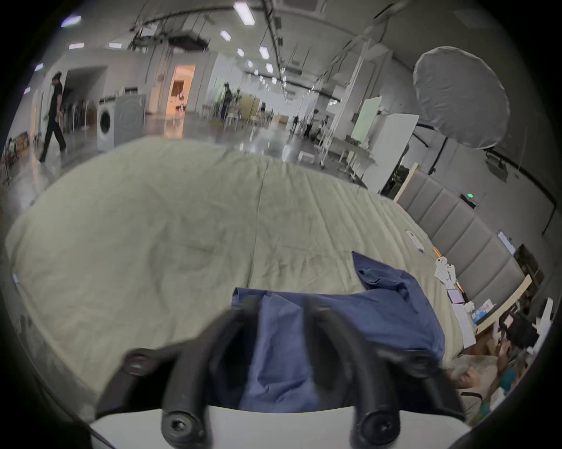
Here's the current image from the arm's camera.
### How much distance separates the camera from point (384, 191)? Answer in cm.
That's 264.8 centimetres.

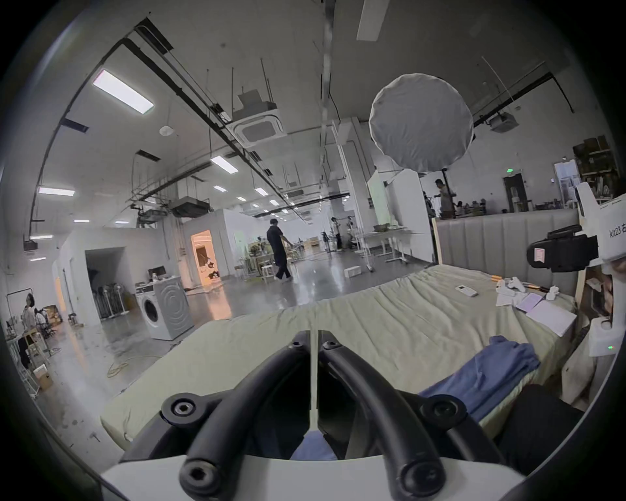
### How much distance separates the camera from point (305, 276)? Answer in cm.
That's 461.4 centimetres.

